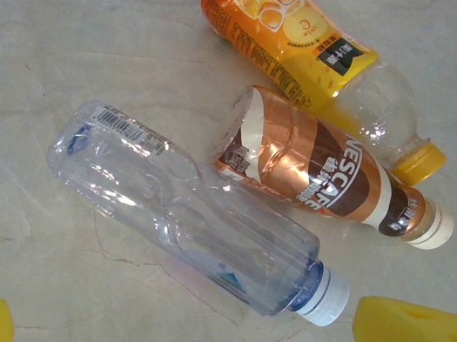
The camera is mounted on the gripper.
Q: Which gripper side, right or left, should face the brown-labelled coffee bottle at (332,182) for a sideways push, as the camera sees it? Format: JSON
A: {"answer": "right"}
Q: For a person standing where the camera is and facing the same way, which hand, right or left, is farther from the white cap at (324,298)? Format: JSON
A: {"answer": "left"}
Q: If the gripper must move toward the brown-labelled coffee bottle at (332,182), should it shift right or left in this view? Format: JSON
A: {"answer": "right"}
